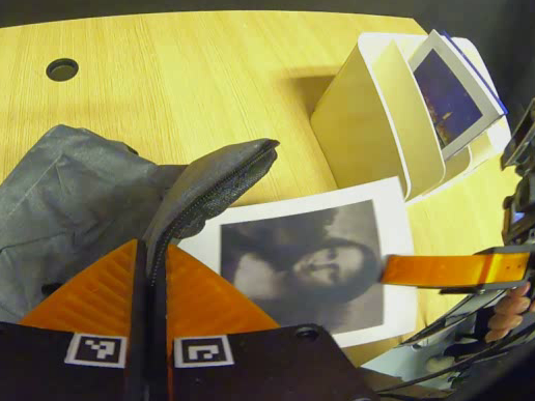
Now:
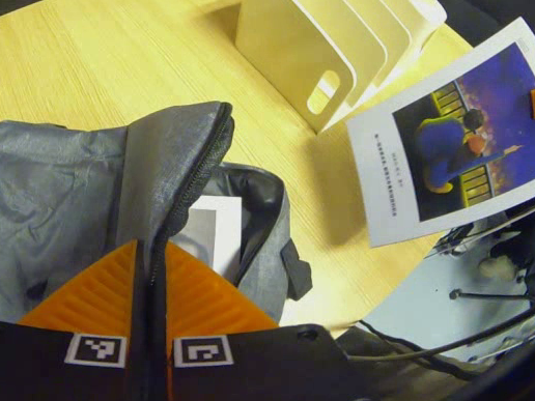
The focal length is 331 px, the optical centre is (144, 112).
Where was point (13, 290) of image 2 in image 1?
[31, 282]
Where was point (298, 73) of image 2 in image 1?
[358, 166]
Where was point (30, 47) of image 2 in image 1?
[116, 59]
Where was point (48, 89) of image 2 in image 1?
[122, 108]
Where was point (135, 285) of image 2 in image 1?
on the gripper
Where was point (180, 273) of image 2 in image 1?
on the gripper
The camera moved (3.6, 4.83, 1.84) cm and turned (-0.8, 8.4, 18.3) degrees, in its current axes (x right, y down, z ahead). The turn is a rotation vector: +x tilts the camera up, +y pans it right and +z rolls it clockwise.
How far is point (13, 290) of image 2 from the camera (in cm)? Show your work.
Match in image 1: (31, 282)
Lens distortion: too large to triangulate
Estimated depth: about 28.3 cm
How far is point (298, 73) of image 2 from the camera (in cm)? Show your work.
Match in image 1: (358, 166)
Lens distortion: too large to triangulate
Estimated depth: about 42.1 cm
